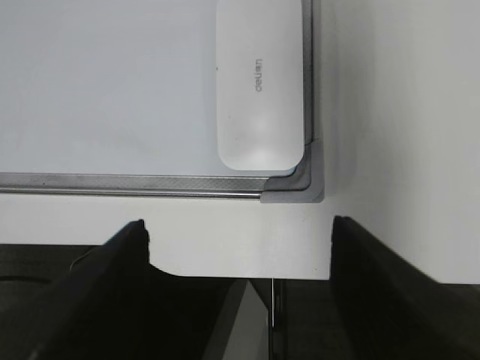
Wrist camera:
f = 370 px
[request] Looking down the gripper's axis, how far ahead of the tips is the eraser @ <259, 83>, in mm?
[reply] 185 millimetres.
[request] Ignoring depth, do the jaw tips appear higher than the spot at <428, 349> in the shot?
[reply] Yes.
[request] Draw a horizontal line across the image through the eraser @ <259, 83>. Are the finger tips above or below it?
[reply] Below.
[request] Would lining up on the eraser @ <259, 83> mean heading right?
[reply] Yes.
